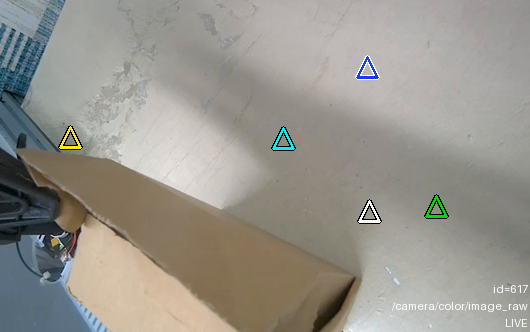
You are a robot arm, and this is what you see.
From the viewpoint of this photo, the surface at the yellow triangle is 0.448 m away.
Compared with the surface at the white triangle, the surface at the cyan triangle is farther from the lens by 0.044 m.
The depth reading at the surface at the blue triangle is 0.277 m.
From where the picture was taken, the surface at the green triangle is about 0.235 m away.
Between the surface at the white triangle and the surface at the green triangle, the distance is 0.049 m.
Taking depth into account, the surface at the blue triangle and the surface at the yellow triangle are 0.432 m apart.
